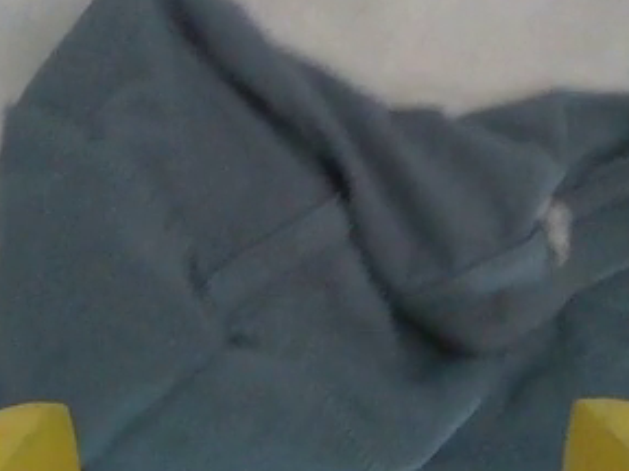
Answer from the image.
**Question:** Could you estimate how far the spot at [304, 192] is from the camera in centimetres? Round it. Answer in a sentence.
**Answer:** The z-distance from the camera to the spot at [304, 192] is 25 cm.

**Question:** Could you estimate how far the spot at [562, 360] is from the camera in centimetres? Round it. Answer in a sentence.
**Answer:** The distance between the lens and the spot at [562, 360] is 29 cm.

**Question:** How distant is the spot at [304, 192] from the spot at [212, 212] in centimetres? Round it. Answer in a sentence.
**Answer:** The real-world distance between the spot at [212, 212] and the spot at [304, 192] is approximately 3 cm.

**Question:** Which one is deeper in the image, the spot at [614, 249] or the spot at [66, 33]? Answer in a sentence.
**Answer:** Looking at the spot at [66, 33] and the spot at [614, 249], the one further back is the spot at [614, 249].

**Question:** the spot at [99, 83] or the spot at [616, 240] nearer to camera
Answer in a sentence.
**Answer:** Out of the spot at [99, 83] and the spot at [616, 240], closest to the camera is the spot at [99, 83].

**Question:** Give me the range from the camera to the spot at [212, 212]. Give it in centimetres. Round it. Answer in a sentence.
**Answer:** The distance between the lens and the spot at [212, 212] is 23 cm.

